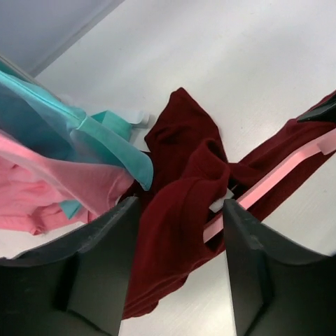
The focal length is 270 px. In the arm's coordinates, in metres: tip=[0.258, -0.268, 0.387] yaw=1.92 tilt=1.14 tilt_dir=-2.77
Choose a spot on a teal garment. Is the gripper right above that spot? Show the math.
Teal garment: pixel (73, 133)
Spot straight below the gripper: (196, 231)
Offset right in the image ≈ -0.127 m
Offset up in the image ≈ 0.092 m
Image right, in the arm's axes = (cos(yaw), sin(yaw)) = (cos(1.92), sin(1.92)) = (-0.342, 0.940)
Image up, in the arm's axes = (-sin(yaw), cos(yaw)) = (-0.940, -0.342)
Move = offset right × image right + offset up × image up = -0.127 × (-0.342, 0.940) + 0.092 × (-0.940, -0.342) = (-0.043, -0.151) m
Target = tip + move = (0.258, -0.268) + (-0.043, -0.151) = (0.215, -0.419) m
Length of the move = √((-0.043)² + (-0.151)²) = 0.157 m
Lined up (within 0.02 m)? 0.157 ≥ 0.02, so no
